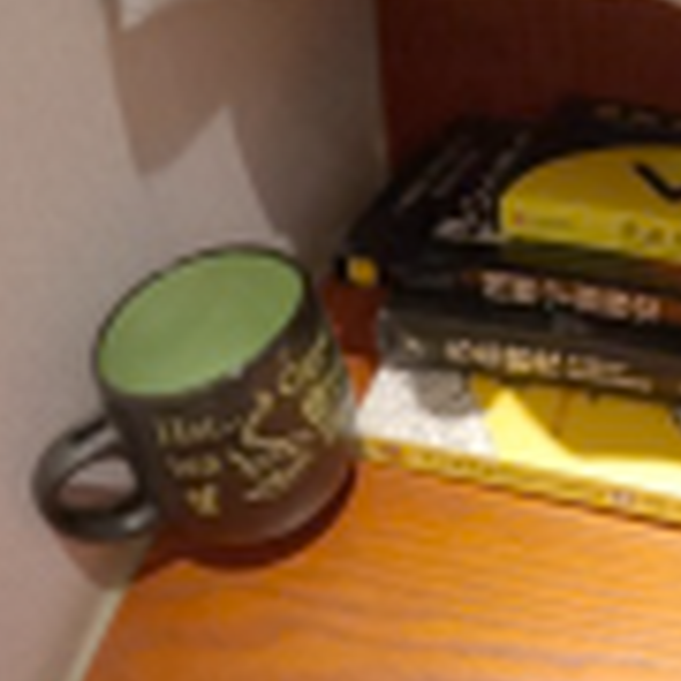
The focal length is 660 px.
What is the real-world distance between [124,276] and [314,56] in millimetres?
168

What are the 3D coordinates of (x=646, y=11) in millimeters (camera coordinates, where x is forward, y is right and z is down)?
(309, 148, -197)

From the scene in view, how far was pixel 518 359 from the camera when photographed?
10.30 inches

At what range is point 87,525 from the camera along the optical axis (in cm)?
23.1

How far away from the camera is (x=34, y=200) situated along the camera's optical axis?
0.208 metres

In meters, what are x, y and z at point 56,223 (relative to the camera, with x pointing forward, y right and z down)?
(0.221, -0.104, -0.048)

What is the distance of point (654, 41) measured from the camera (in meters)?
0.318

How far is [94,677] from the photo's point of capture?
23.9cm

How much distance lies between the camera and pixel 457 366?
10.87 inches

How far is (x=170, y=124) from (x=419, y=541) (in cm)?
20.4

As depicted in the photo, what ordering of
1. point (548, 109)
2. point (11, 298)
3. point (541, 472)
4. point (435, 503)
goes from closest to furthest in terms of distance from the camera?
point (11, 298)
point (541, 472)
point (435, 503)
point (548, 109)

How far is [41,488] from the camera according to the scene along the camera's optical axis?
216mm

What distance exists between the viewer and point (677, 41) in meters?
0.311

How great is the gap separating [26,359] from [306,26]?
0.221 m

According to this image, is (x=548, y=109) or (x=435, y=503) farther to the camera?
(x=548, y=109)

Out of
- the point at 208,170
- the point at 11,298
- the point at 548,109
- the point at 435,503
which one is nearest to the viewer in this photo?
the point at 11,298

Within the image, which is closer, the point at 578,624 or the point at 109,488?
the point at 578,624

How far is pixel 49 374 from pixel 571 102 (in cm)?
29.8

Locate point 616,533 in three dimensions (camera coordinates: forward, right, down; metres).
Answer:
(0.235, 0.107, 0.074)

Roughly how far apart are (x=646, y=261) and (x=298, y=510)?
6.53 inches

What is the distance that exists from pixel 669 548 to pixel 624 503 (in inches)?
1.04

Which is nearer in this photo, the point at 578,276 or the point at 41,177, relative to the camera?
the point at 41,177

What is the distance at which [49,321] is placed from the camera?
22.6 cm
